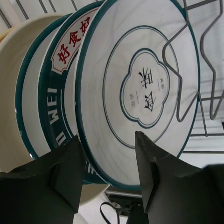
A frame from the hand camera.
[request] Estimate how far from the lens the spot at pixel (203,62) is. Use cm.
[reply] 22.4 centimetres
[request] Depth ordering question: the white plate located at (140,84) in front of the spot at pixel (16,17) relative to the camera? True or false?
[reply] true
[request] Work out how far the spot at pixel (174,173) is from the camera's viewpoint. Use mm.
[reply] 63 millimetres
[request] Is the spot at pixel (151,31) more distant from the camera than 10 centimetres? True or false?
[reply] true
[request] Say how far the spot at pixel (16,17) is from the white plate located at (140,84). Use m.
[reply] 0.157 metres
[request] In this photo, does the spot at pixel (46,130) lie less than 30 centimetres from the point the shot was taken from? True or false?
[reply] true
